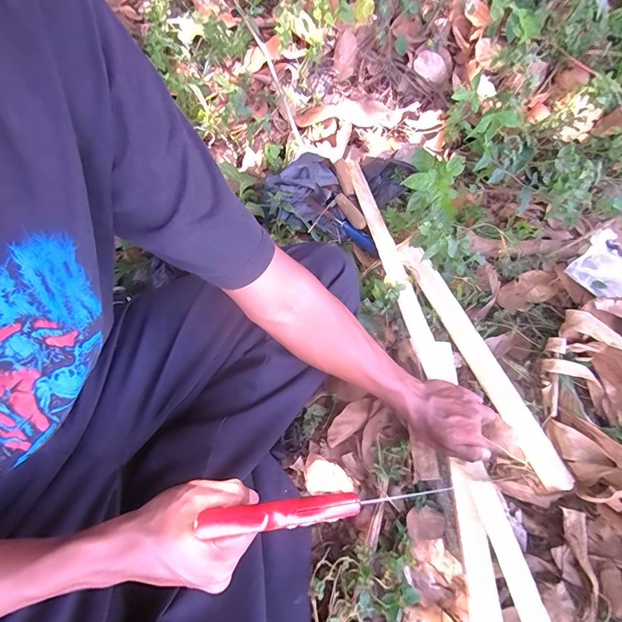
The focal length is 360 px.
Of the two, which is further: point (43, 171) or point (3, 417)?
point (3, 417)

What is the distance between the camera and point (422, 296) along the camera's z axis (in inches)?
26.32

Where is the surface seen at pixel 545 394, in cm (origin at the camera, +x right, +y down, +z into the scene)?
(37.0, 13.2, 56.4)

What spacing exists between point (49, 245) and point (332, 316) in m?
0.252

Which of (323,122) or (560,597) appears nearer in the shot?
(560,597)

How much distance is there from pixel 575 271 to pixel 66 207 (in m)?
0.775

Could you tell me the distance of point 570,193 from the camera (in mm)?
574

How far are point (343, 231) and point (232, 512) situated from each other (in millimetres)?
547

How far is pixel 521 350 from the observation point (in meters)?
0.612

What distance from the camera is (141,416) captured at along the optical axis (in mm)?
414

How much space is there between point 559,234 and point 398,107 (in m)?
0.456

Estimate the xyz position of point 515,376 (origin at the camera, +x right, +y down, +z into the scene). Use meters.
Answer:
(0.339, 0.108, 0.593)

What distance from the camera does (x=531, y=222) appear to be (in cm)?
74.3

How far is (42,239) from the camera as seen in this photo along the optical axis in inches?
9.78

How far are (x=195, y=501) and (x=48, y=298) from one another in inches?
7.50

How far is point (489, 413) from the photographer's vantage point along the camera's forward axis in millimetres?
501

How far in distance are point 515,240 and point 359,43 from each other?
0.590 m

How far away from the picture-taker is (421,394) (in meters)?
0.474

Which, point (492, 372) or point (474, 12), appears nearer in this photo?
point (492, 372)

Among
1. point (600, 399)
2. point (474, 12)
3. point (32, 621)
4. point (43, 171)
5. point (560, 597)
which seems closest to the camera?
point (43, 171)

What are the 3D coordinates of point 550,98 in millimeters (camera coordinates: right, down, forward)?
(568, -505, 850)

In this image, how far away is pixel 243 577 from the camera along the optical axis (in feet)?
1.159

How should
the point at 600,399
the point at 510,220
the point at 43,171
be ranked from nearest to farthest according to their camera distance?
the point at 43,171, the point at 600,399, the point at 510,220
